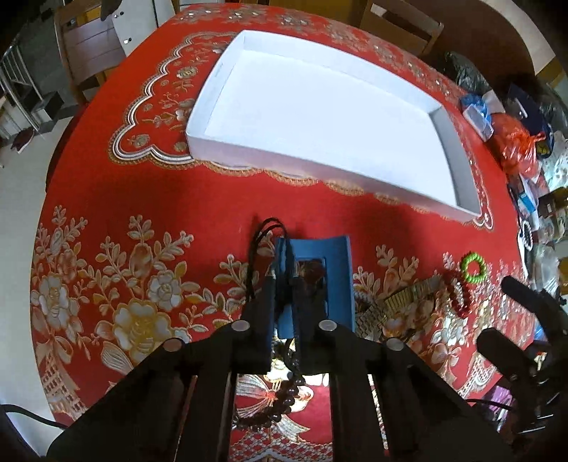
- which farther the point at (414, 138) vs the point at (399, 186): point at (414, 138)
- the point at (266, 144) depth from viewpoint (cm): 18.2
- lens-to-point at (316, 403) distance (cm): 13.4
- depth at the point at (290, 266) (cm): 12.7
